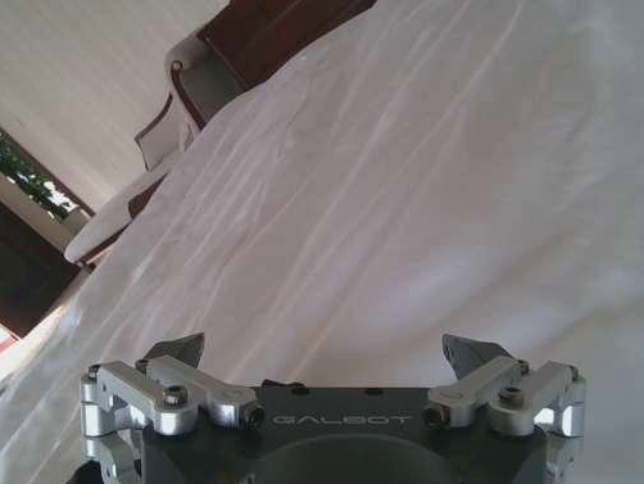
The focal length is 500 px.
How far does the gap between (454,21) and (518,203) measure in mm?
413

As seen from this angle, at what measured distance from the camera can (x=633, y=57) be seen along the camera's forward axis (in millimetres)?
339

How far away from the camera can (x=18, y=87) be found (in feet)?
11.874

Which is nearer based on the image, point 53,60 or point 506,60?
point 506,60

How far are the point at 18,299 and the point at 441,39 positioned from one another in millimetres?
4651

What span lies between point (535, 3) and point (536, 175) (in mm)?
274

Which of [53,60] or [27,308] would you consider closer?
[53,60]

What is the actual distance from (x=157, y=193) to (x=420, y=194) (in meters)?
0.853

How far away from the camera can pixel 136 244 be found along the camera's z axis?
90.4 cm

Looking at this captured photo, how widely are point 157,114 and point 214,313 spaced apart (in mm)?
3408

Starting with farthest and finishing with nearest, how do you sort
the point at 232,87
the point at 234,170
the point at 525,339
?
1. the point at 232,87
2. the point at 234,170
3. the point at 525,339

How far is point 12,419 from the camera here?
2.026ft

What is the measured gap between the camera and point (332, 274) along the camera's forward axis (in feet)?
1.258

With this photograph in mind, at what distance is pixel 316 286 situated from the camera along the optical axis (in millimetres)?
386

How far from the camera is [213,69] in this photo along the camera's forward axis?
2.924m

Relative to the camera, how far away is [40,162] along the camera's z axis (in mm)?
4003

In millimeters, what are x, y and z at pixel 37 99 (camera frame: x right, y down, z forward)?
(-2142, -1075, 3658)

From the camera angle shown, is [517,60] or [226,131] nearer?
[517,60]

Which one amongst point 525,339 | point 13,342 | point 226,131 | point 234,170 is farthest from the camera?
point 13,342

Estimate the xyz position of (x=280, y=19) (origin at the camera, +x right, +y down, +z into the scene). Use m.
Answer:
(-0.224, -1.196, 2.663)

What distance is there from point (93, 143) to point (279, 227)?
3.811 m

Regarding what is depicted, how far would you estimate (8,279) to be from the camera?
4.259m

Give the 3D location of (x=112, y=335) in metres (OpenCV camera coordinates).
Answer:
(-0.258, 0.115, 0.611)
